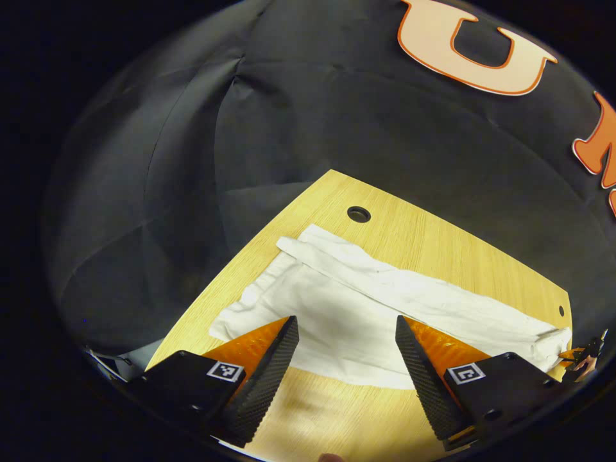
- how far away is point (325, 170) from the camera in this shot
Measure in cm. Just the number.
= 54.1
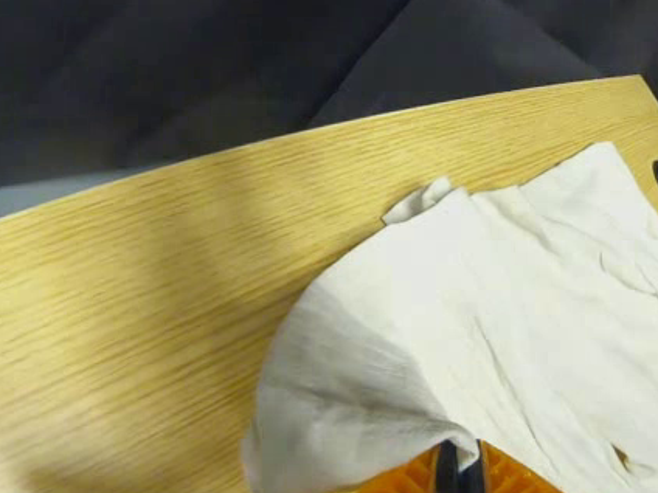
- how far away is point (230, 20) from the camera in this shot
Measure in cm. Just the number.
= 56.3
